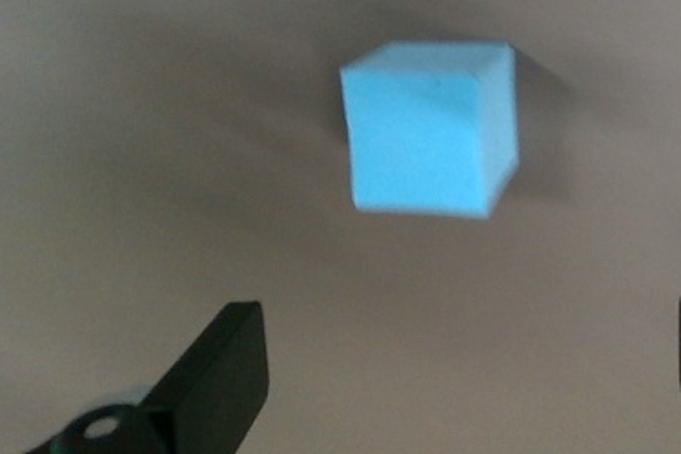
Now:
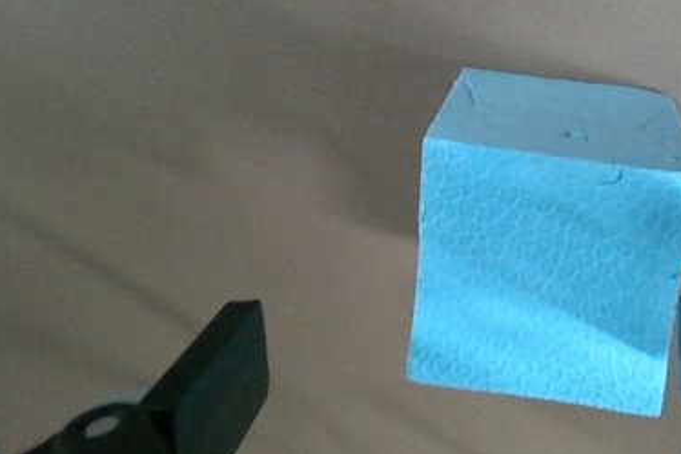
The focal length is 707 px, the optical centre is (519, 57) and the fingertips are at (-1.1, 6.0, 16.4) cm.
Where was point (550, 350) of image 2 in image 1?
[423, 181]
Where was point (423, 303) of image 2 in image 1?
[357, 164]
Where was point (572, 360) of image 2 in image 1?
[435, 185]
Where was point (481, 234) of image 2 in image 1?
[378, 122]
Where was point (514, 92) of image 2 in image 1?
[410, 50]
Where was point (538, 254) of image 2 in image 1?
[407, 129]
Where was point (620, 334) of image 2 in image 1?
[456, 168]
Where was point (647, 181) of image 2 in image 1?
[453, 84]
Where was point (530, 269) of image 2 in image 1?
[405, 137]
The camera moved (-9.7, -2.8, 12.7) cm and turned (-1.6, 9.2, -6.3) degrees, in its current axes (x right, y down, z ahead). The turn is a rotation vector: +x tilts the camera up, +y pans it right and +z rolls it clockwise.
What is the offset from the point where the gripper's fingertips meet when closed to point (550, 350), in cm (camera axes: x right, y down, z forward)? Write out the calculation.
Same point in image 1: (423, 181)
Lens distortion: small
Without the rotation = (423, 181) rotated by (1.6, -9.2, 6.3) degrees = (292, 147)
Parallax in x = 292 - 550 = -258 px
Pixels from centre = 292 - 519 = -227 px
Depth = (focal length · move right - pixels from centre · move ahead) / parallax = (707 · (-9.7) - (-227) · 12.7) / (-258) = (-6857.9 - (-2882.9)) / (-258) = -3975 / (-258) = 15.4 cm
Right of the camera = (x - centre x) · depth / focal length = (550 - 519) · 15.4 / 707 = 0.7 cm
Down from the camera = (y - centre y) · depth / focal length = (350 - 57) · 15.4 / 707 = 6.4 cm
Offset = (right, down, depth) - fingertips = (0.7, 6.4, 15.4) - (-1.1, 6.0, 16.4) = (1.8, 0.4, -1.0) cm
Would closing now pinch that exact spot? yes
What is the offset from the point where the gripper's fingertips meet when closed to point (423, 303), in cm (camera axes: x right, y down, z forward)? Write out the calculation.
Same point in image 1: (357, 164)
Lens distortion: small
Without the rotation = (357, 164) rotated by (1.6, -9.2, 6.3) degrees = (222, 123)
Parallax in x = 222 - 423 = -201 px
Pixels from centre = 222 - 519 = -297 px
Depth = (focal length · move right - pixels from centre · move ahead) / parallax = (707 · (-9.7) - (-297) · 12.7) / (-201) = (-6857.9 - (-3771.9)) / (-201) = -3086 / (-201) = 15.4 cm
Right of the camera = (x - centre x) · depth / focal length = (423 - 519) · 15.4 / 707 = -2.1 cm
Down from the camera = (y - centre y) · depth / focal length = (303 - 57) · 15.4 / 707 = 5.4 cm
Offset = (right, down, depth) - fingertips = (-2.1, 5.4, 15.4) - (-1.1, 6.0, 16.4) = (-1.0, -0.6, -1.0) cm
Would closing now pinch that exact spot? yes
